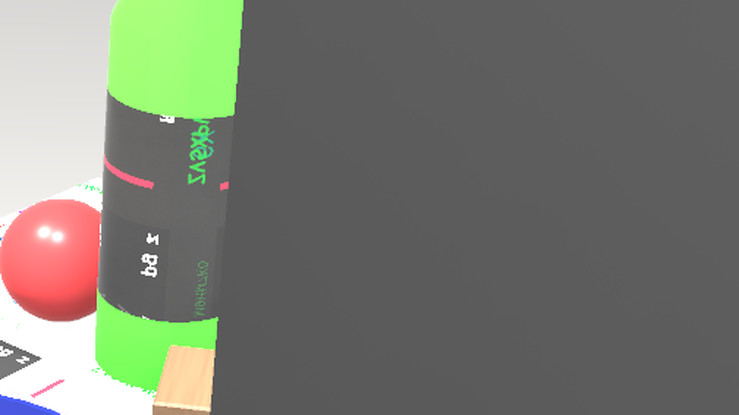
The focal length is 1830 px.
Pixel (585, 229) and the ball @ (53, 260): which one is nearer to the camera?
pixel (585, 229)
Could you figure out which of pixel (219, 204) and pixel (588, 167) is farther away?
pixel (219, 204)
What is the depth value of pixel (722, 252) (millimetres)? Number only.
450
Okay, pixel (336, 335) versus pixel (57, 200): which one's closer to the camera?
pixel (336, 335)
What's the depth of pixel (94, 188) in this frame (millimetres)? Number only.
1161
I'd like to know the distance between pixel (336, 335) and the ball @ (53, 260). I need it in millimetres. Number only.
445
